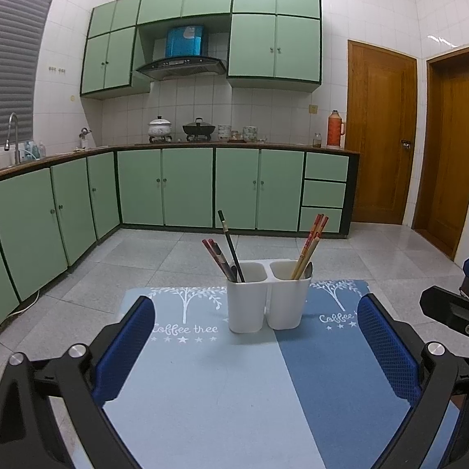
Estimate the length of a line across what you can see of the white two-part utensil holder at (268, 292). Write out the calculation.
Real size ≈ 13.9 cm
Edges: (227, 296), (306, 294)
Apparent size = √((306 − 227)² + (296 − 294)²) = 79 px
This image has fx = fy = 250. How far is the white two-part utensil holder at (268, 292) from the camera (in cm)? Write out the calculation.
Distance = focal length × real size / apparent size = 250 × 13.9 / 79 = 44.0 cm
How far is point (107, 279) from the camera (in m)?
1.389
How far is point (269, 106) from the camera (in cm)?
229.1
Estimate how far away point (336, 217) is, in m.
2.113
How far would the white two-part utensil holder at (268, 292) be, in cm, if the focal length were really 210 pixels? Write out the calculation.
Distance = focal length × real size / apparent size = 210 × 13.9 / 79 = 36.9 cm
